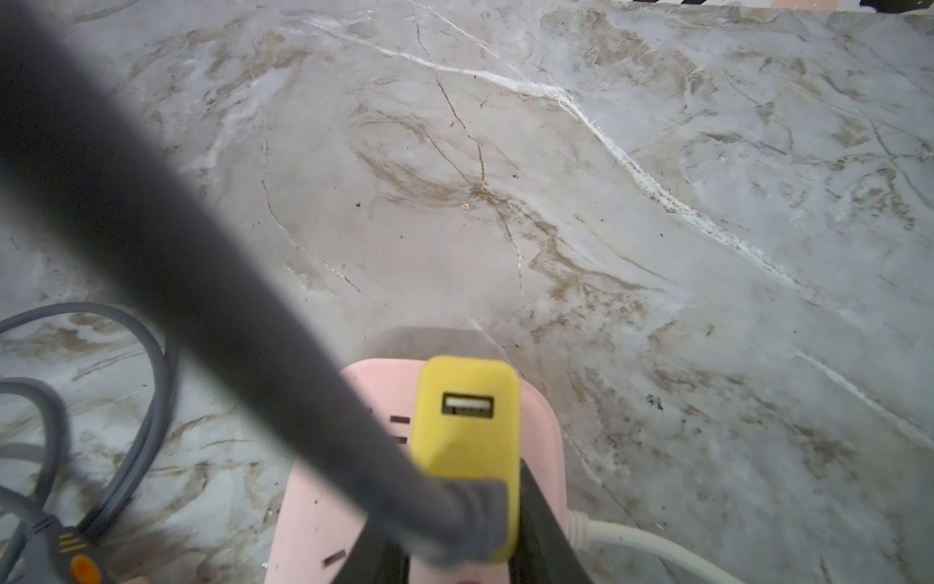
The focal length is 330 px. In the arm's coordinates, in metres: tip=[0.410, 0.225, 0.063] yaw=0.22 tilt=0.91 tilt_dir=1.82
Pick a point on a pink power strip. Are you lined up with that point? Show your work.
Pink power strip: at (319, 528)
Going straight down, the gripper lands at: (462, 477)
Offset right in the picture ≈ -0.046 m
Offset up in the picture ≈ -0.015 m
Picture right, in the arm's axes = (cos(yaw), sin(yaw)) = (cos(0.22), sin(0.22)) = (0.976, 0.218)
Picture up, in the arm's axes = (-sin(yaw), cos(yaw)) = (-0.218, 0.976)
Move = offset right * picture right + offset up * picture up = -0.046 * (0.976, 0.218) + (-0.015) * (-0.218, 0.976) = (-0.042, -0.025) m
New position = tip + move = (0.410, 0.225) + (-0.042, -0.025) = (0.368, 0.200) m
Length of the move = sqrt((-0.042)^2 + (-0.025)^2) = 0.049 m
Lined up (within 0.02 m)? 0.049 >= 0.02, so no
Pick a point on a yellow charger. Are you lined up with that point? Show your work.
Yellow charger: at (481, 448)
Going straight down, the gripper lands at: (462, 477)
Offset right in the picture ≈ 0.004 m
Offset up in the picture ≈ 0.006 m
Picture right, in the arm's axes = (cos(yaw), sin(yaw)) = (cos(0.22), sin(0.22)) = (0.976, 0.218)
Picture up, in the arm's axes = (-sin(yaw), cos(yaw)) = (-0.218, 0.976)
Move = offset right * picture right + offset up * picture up = 0.004 * (0.976, 0.218) + 0.006 * (-0.218, 0.976) = (0.003, 0.007) m
New position = tip + move = (0.410, 0.225) + (0.003, 0.007) = (0.413, 0.232) m
Length of the move = sqrt(0.003^2 + 0.007^2) = 0.008 m
Lined up (within 0.02 m)? 0.008 < 0.02, so yes
